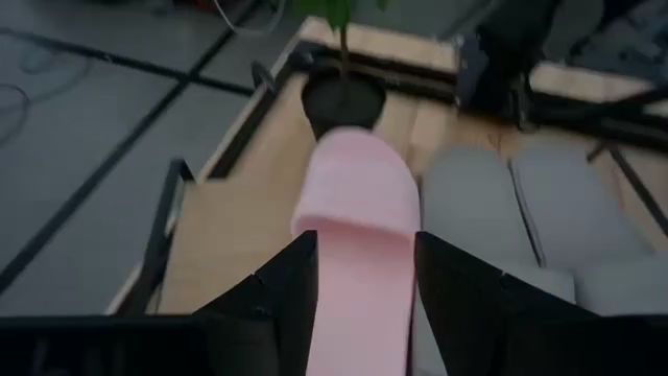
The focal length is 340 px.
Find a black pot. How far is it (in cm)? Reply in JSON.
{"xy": [339, 102], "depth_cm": 47.4}
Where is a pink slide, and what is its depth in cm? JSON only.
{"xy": [358, 205], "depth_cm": 25.0}
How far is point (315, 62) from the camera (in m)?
0.650
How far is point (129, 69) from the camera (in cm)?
201.3
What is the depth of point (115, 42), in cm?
216.0
